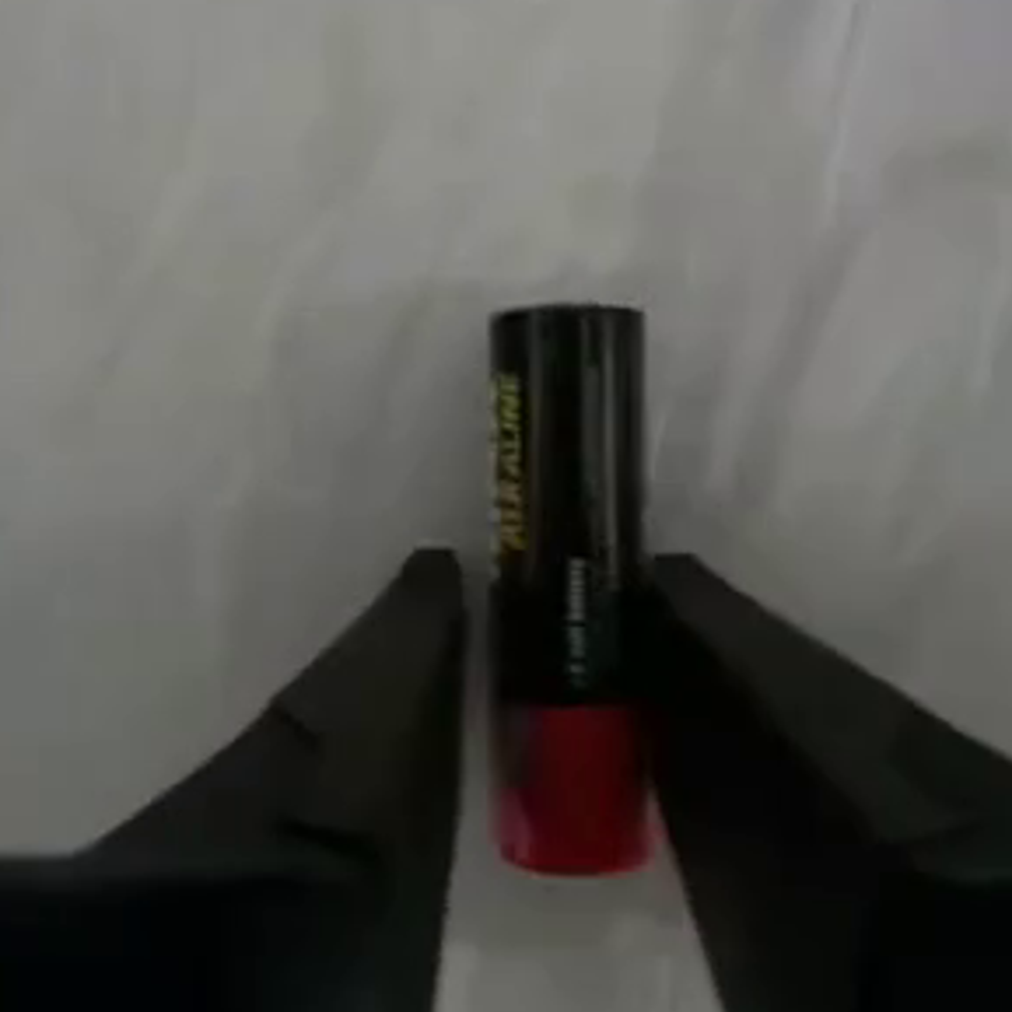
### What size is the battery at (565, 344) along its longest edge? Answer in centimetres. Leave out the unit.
4.6

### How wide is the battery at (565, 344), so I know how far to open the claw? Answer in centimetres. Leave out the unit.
1.2

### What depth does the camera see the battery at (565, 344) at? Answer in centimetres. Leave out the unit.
9.1

